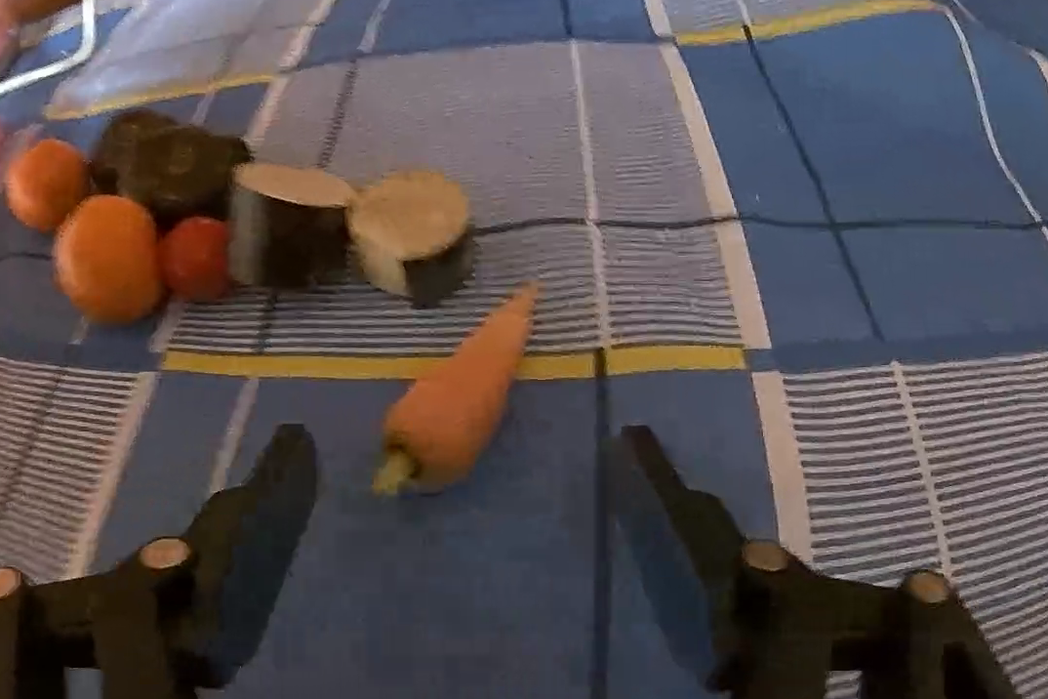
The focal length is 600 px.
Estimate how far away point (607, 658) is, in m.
0.096
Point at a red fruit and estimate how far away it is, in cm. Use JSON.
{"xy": [193, 257], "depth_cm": 16.2}
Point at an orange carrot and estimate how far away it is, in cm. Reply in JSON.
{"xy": [466, 385], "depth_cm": 12.7}
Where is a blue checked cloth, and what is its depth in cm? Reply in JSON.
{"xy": [866, 180], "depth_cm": 16.3}
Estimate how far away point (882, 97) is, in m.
0.183
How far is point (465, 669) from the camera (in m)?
0.099
